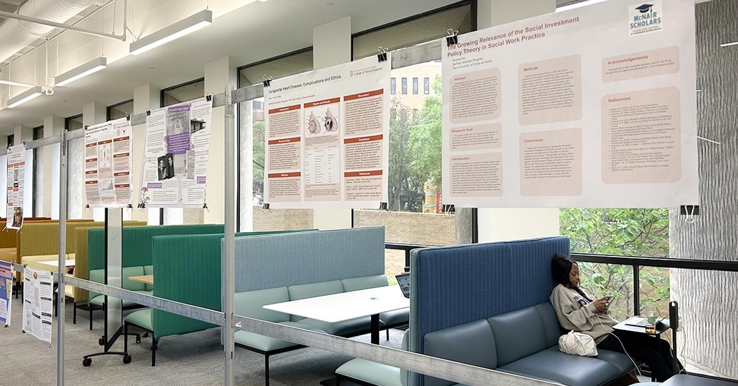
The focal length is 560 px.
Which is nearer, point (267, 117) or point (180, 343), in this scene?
point (267, 117)

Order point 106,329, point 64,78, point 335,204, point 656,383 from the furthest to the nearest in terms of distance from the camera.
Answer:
point 64,78 → point 106,329 → point 656,383 → point 335,204

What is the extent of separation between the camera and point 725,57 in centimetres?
408

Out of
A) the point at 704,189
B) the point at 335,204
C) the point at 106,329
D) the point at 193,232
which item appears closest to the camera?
the point at 335,204

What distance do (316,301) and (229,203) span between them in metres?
1.89

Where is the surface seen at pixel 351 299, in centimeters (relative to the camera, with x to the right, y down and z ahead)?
(-13, 79, 411)

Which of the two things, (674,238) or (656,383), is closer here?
(656,383)

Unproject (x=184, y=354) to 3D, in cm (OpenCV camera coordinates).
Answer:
(-170, 149, 513)

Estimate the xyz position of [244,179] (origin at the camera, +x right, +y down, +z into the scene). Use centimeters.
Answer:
(-191, -21, 853)

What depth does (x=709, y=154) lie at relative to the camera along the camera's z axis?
420 cm

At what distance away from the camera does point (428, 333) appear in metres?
2.97

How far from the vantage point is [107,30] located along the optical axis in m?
8.33

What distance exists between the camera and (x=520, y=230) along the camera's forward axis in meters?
5.06

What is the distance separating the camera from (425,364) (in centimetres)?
159

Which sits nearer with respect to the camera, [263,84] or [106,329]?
[263,84]

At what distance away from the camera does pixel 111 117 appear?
12.2 metres

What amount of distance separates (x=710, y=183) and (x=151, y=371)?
466 centimetres

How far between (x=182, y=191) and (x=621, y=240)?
3591mm

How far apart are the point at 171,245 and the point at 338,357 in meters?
1.80

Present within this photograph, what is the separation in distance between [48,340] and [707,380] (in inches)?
148

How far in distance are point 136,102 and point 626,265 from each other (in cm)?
907

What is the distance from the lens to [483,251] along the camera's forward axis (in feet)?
11.2

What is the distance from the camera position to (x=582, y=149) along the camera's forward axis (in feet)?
4.93
